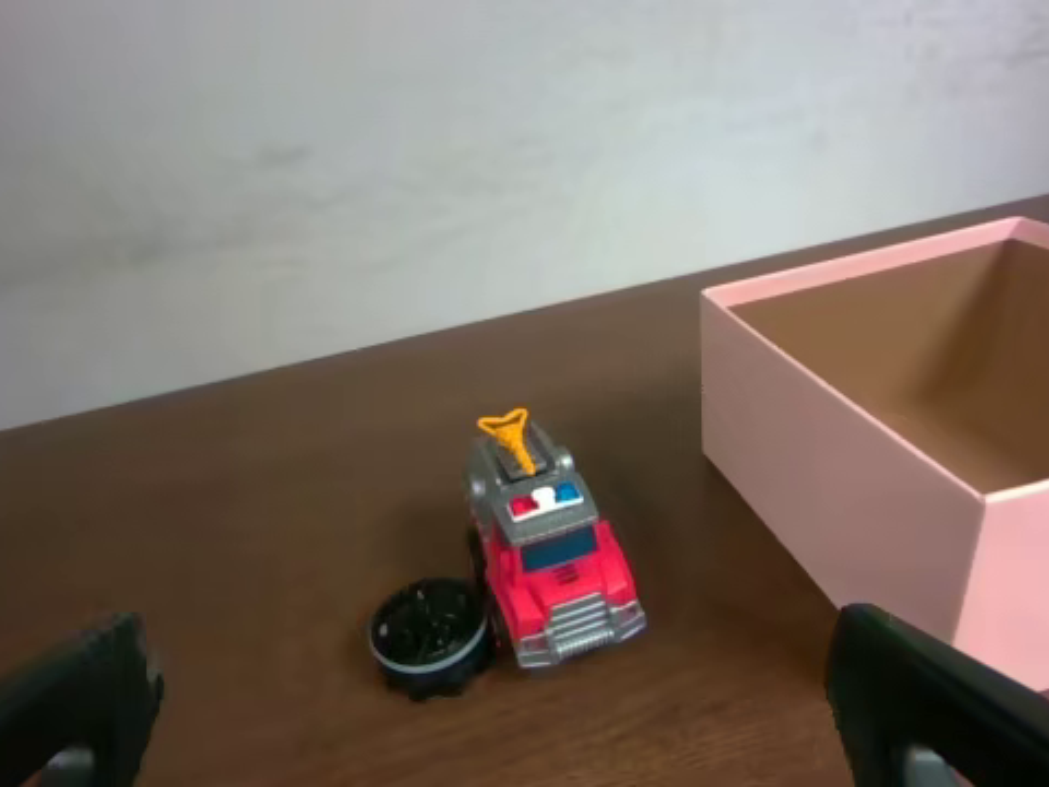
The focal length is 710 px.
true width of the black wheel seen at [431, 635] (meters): 0.05
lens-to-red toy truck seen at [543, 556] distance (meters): 0.29
